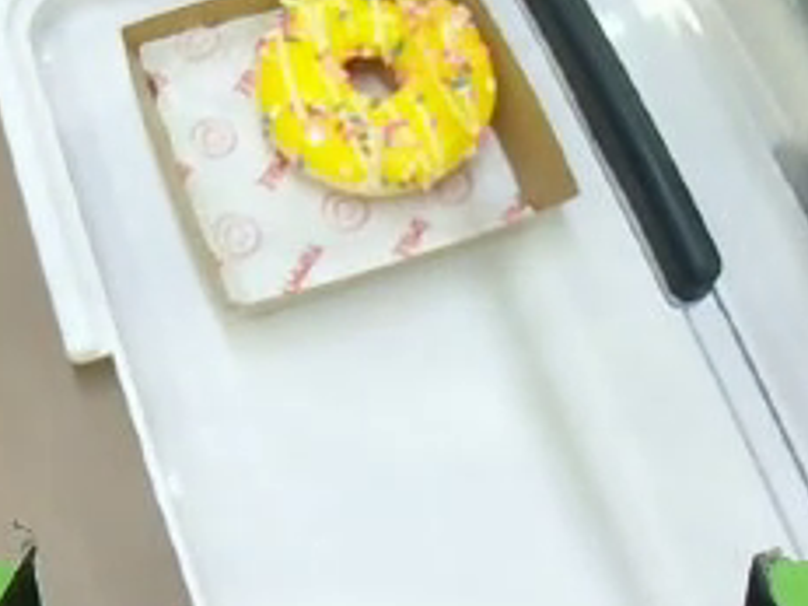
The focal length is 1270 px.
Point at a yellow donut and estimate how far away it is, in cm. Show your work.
Position in the image: (362, 141)
Opposite edges: (257, 85), (494, 85)
Apparent size = 494 - 257 = 237 px
Physical size ≈ 9.3 cm
Distance from the camera = focal length × physical size / apparent size = 1270 × 9.3 / 237 = 49.8 cm
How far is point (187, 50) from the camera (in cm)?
51.0
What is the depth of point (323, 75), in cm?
48.7
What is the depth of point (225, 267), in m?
0.477
